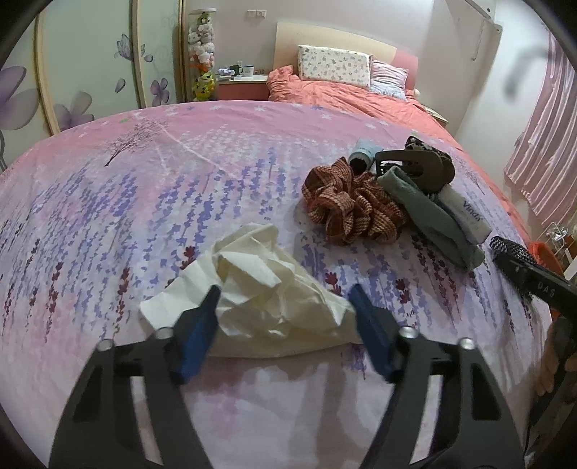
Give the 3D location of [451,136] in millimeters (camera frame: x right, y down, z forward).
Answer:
(1284, -769, 1247)

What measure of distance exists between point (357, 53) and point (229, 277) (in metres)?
2.202

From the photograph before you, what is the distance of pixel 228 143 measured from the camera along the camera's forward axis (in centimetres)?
23.7

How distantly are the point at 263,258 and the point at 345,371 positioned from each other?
3.13 inches

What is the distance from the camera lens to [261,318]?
96 mm

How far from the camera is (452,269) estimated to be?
15.7 centimetres

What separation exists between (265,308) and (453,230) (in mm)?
149

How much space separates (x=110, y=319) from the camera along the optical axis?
0.104 meters

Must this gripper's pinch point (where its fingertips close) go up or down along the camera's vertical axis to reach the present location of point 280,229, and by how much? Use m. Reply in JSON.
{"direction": "up", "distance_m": 0.039}

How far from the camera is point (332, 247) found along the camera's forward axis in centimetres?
16.0

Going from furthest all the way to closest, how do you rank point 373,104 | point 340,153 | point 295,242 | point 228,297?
point 373,104, point 340,153, point 295,242, point 228,297

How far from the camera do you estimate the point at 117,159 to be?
0.209m

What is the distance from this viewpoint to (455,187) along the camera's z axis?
0.840 ft

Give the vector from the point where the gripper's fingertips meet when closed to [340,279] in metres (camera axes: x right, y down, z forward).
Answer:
(0.036, -0.006, 0.013)

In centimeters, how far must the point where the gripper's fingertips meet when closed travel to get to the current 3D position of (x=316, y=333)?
3.5

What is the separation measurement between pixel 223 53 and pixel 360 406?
7.557ft

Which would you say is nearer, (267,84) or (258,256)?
(258,256)

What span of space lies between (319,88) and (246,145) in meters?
1.472

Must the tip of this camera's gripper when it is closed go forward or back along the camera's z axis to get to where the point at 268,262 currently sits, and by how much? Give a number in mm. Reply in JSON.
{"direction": "back", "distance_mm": 22}

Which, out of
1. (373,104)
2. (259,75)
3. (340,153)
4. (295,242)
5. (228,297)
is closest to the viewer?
(228,297)

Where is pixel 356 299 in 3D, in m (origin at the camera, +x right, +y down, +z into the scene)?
(0.034, 0.031, 0.102)

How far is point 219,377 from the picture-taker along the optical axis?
9.7cm

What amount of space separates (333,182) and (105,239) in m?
0.190

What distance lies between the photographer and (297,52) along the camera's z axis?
145.4 centimetres

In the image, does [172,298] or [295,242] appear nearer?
[172,298]

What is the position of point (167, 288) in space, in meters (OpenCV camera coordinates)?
(-0.070, 0.031, 0.114)

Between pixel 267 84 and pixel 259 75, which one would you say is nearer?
pixel 267 84
